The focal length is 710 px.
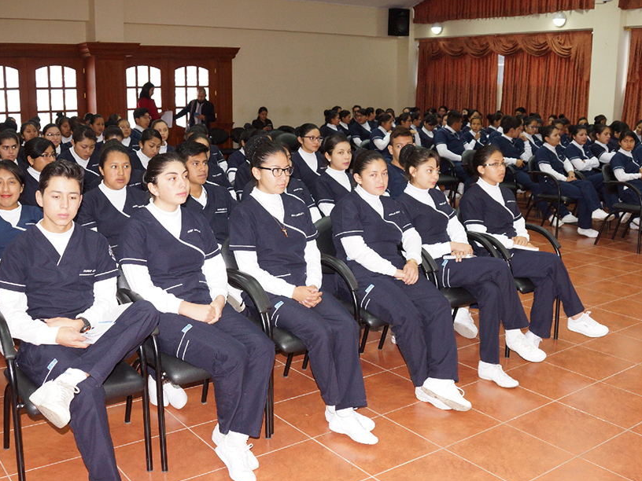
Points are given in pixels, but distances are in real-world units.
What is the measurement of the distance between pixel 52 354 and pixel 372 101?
1319 cm

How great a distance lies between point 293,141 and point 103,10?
19.6 ft

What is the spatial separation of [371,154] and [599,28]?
9325 mm

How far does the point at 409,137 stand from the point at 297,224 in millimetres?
2422

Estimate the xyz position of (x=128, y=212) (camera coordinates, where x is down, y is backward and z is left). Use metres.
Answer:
(-0.16, -3.96, 1.08)

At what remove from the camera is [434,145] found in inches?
348

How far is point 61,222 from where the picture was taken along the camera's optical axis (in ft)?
8.79

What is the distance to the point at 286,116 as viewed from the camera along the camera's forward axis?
14.1 meters

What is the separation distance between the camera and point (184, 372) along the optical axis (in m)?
2.65

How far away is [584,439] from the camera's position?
305 cm

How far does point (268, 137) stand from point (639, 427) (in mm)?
3023

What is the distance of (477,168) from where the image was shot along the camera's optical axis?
431cm

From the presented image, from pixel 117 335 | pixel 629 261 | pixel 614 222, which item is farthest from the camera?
pixel 614 222

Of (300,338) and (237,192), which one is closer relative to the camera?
(300,338)

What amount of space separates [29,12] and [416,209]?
30.3 feet

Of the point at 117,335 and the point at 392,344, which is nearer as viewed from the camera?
the point at 117,335

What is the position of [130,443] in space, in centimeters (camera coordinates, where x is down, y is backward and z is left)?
(85, -294, 79)

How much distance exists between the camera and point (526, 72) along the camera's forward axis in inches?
509

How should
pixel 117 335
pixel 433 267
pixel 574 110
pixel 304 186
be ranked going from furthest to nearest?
pixel 574 110, pixel 304 186, pixel 433 267, pixel 117 335

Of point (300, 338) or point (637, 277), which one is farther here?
point (637, 277)

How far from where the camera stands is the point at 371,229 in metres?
3.68

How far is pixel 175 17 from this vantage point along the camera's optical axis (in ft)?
40.1

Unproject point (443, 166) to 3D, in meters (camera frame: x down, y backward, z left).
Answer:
(-0.93, -8.91, -1.53)
